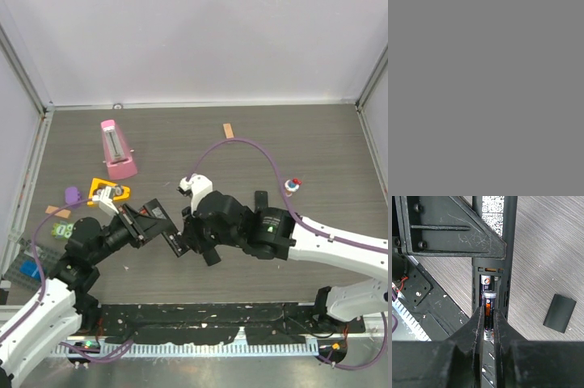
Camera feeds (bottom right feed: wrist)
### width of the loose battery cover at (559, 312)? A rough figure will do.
4 centimetres.

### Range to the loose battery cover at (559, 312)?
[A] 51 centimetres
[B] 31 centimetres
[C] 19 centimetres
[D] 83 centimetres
[B]

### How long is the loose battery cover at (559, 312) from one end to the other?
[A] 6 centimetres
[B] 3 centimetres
[A]

